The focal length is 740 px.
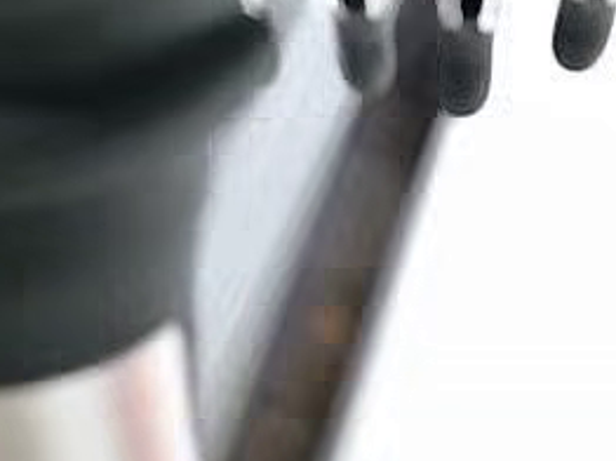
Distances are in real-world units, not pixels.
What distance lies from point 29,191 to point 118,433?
31 millimetres

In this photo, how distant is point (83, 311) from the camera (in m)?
0.068

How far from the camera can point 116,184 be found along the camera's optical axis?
0.062 metres

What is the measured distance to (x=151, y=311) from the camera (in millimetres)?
73

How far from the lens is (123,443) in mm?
80

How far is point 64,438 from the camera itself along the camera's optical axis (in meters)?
0.074

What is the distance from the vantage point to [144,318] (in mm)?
73

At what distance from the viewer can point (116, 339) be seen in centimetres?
7.2

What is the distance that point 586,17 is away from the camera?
160 millimetres

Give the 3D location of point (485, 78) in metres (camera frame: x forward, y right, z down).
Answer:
(0.183, 0.045, -0.038)

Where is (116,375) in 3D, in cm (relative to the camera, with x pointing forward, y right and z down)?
(7.4, -1.9, 1.4)

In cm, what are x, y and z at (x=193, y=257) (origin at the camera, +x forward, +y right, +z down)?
(7.5, -1.1, 0.3)

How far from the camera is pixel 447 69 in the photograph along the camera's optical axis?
17.9 centimetres
